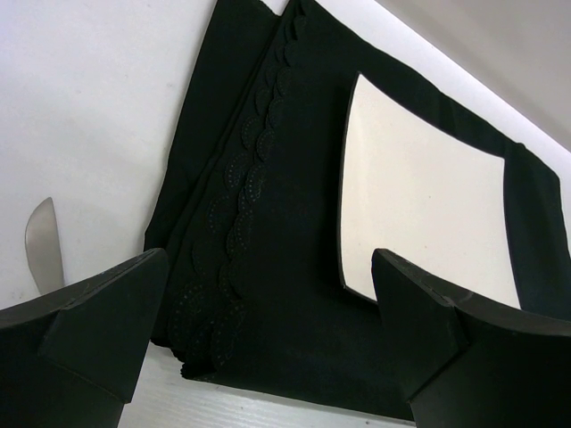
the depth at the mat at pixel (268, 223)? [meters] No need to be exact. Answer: 0.24m
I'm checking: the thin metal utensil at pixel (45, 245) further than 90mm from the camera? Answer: yes
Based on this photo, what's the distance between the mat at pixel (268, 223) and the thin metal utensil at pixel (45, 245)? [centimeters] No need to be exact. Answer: 13cm
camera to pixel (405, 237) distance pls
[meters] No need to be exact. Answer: 0.32m
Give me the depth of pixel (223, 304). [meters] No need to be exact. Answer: 0.19m
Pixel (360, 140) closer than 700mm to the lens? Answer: yes
